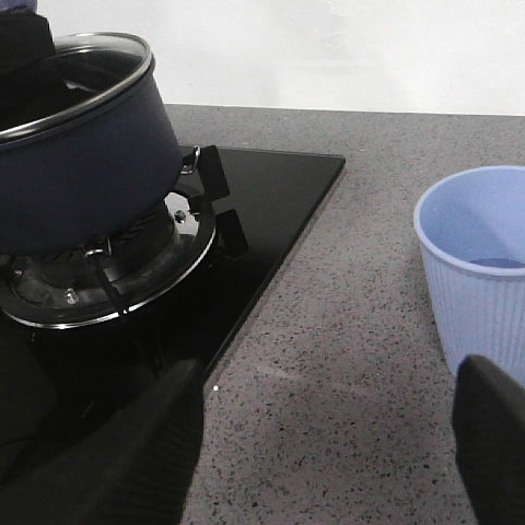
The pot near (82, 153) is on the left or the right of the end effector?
Left.
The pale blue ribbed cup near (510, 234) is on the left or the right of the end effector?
Right.
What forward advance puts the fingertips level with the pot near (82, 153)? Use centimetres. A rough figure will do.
22 centimetres.
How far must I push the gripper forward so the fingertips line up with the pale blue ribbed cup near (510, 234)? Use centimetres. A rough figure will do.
18 centimetres.
